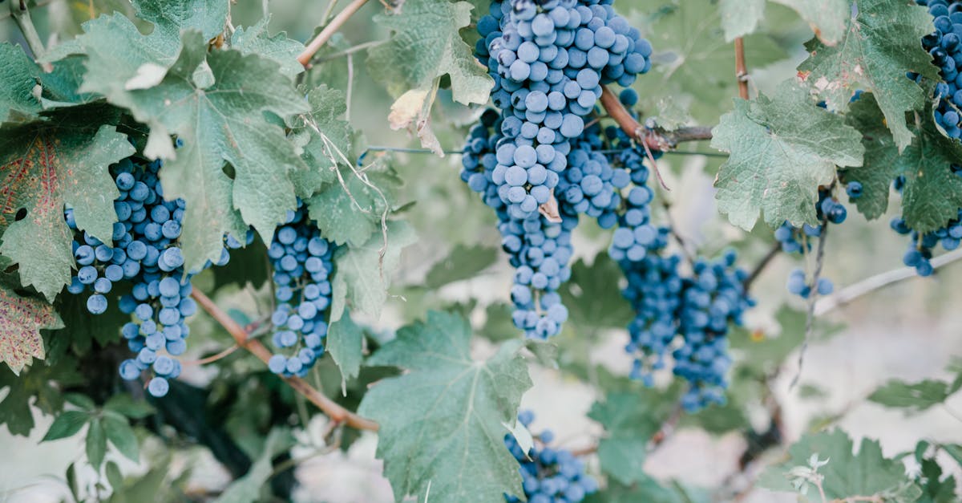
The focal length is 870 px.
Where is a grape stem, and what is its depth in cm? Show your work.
Location: (290, 381)
Endpoints: (191, 294), (375, 429)
Apparent size = sqrt((375 - 191)^2 + (429 - 294)^2) = 228 px
Actual size: about 16.4 cm
Distance = focal length * actual size / apparent size = 870 * 16.4 / 228 = 62.6 cm
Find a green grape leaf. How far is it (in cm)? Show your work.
Location: (202, 123)
Endpoints: (121, 17), (275, 225)
Apparent size = sqrt((275 - 121)^2 + (225 - 17)^2) = 259 px
Actual size: about 14.1 cm
Distance = focal length * actual size / apparent size = 870 * 14.1 / 259 = 47.4 cm
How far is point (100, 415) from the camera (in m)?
0.65
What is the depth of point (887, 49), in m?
0.51
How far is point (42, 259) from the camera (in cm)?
49.0
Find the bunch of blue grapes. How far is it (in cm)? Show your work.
Location: (144, 272)
Endpoints: (127, 158), (158, 395)
Apparent size = sqrt((158 - 127)^2 + (395 - 158)^2) = 239 px
Actual size: about 14.0 cm
Distance = focal length * actual size / apparent size = 870 * 14.0 / 239 = 51.0 cm
